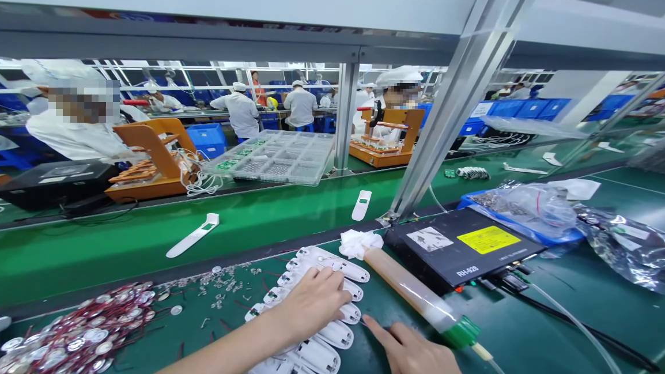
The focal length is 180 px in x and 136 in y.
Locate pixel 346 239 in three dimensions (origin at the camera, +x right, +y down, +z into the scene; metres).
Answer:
(0.029, 0.157, 0.399)

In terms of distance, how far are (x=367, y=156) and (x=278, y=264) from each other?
26.72 inches

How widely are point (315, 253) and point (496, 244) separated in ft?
1.145

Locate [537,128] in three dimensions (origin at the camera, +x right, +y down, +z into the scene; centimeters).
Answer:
(120.5, -45.4, 119.2)

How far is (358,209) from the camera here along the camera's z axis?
0.532m

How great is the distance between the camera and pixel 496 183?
2.453ft

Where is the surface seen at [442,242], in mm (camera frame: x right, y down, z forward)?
(208, 143, 356)

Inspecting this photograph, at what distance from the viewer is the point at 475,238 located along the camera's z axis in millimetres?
373

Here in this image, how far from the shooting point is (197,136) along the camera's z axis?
2.404 metres

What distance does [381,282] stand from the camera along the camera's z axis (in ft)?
1.079

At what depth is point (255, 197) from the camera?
2.441 ft

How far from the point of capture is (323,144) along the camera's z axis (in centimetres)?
80.2

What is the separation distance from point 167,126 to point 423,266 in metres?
1.057

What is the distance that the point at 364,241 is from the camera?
1.283 ft

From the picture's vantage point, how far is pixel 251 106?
2759 mm

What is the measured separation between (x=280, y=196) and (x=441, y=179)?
67.7 centimetres

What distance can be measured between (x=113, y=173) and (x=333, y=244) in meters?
0.881
